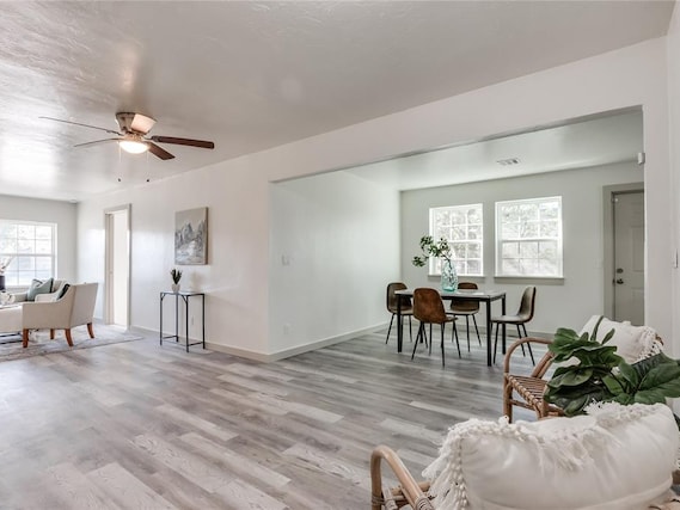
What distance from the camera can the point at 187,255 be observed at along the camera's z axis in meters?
5.48

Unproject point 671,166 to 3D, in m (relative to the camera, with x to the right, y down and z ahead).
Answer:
(1.88, -0.50, 2.06)

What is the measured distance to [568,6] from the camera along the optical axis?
1899 millimetres

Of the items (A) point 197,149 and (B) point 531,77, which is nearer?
(B) point 531,77

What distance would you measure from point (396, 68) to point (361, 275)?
3780 mm

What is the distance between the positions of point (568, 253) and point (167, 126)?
17.5ft

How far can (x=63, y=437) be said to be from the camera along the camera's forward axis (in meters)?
2.60

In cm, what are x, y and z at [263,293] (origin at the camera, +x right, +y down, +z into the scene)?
(-91, 46, 451)

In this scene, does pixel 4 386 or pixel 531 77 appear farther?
pixel 4 386

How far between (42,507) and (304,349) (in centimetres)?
316

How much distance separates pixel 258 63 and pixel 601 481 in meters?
2.68

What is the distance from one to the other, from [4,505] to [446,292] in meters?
4.17

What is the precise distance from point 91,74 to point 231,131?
1360 millimetres

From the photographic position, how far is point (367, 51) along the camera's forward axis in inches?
92.2

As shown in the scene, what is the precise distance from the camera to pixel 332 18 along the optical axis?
2.01 meters

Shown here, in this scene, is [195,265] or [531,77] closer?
[531,77]

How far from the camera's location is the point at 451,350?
488 centimetres

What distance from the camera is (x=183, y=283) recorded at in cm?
560

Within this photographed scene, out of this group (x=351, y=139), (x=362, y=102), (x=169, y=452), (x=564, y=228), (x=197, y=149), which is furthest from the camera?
(x=564, y=228)

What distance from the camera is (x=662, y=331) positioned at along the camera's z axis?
2.13 metres

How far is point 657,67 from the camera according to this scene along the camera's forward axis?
214cm

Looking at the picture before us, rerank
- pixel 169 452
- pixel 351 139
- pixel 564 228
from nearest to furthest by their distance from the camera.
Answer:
pixel 169 452
pixel 351 139
pixel 564 228

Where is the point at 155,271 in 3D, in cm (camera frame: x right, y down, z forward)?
(-292, 27, 607)
